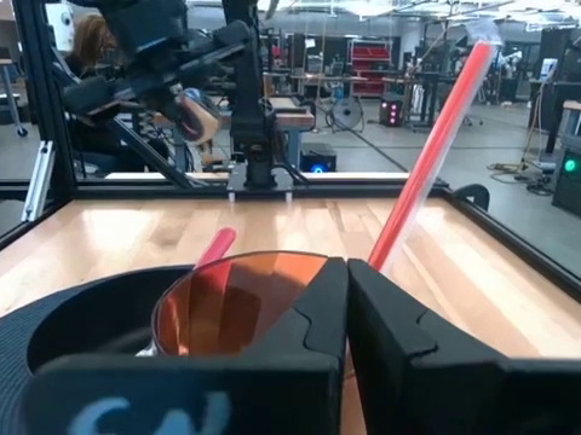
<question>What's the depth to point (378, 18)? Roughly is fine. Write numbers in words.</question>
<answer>One hundred eighty-six inches.</answer>
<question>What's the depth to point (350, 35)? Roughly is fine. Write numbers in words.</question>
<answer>One hundred eighty-eight inches.</answer>
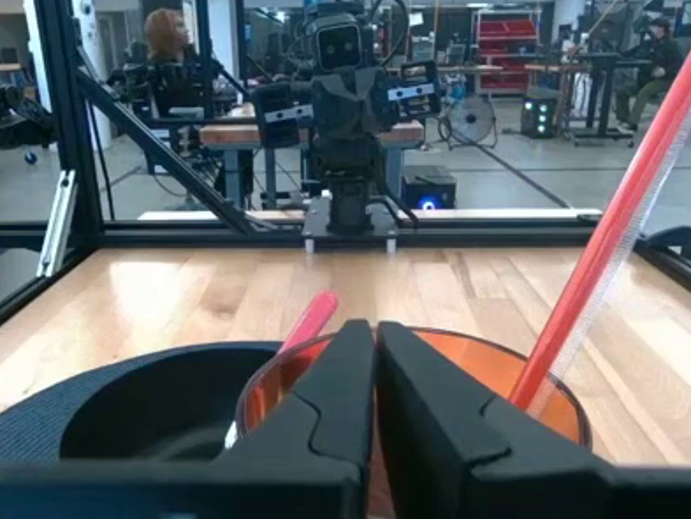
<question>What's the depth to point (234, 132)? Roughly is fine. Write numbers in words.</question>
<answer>Eighty-eight inches.</answer>
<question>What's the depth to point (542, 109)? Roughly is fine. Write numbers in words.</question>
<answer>One hundred ninety-two inches.</answer>
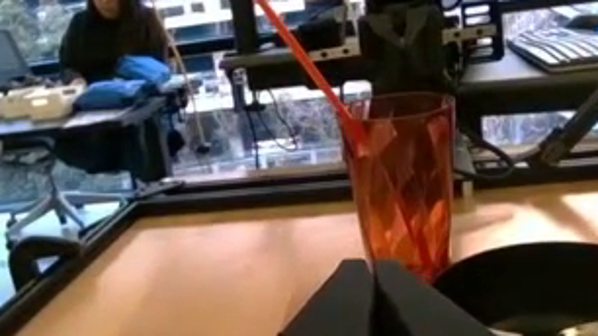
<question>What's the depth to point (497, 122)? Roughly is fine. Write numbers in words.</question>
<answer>Thirty-nine inches.</answer>
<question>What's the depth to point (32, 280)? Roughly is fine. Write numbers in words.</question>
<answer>Twenty-five inches.</answer>
